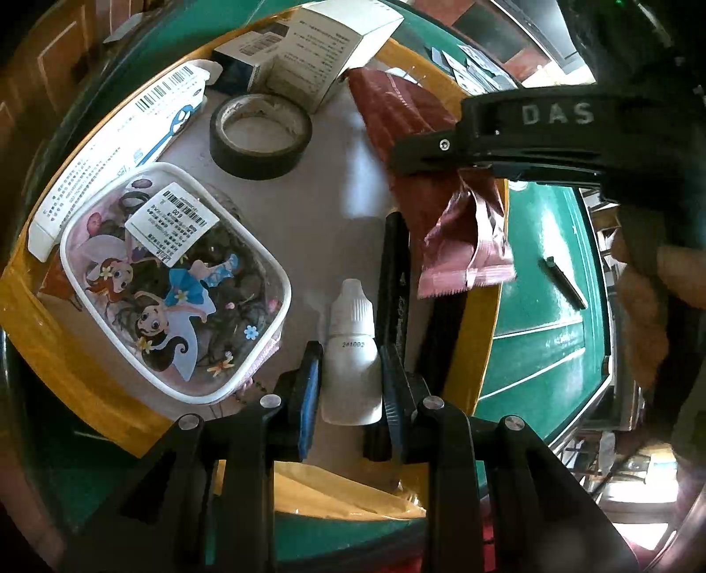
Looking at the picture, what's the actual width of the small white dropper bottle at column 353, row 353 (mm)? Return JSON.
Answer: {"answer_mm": 22}
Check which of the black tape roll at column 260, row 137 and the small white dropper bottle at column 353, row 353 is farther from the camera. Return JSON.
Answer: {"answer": "black tape roll"}
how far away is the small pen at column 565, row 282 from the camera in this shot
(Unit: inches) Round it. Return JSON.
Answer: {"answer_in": 11}
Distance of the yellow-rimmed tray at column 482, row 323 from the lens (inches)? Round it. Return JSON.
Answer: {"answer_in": 5}
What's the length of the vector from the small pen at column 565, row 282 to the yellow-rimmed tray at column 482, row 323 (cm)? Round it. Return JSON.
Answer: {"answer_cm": 27}
